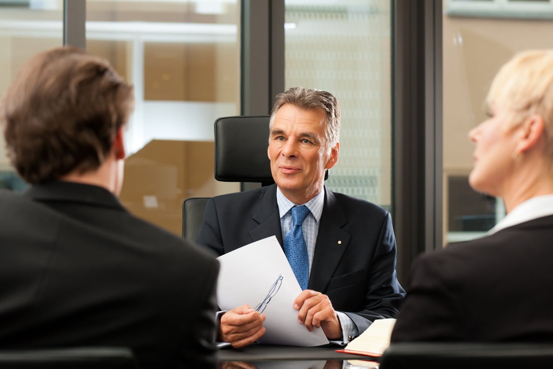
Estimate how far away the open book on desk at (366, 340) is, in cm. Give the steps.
Opposite edges: (336, 350), (395, 319)
Actual size ≈ 14.2 cm
Size in pixels = √((395 - 336)² + (350 - 319)²) = 67 px
Focal length ≈ 1410 px
Distance = focal length · actual size / size in pixels = 1410 · 14.2 / 67 = 298.8 cm
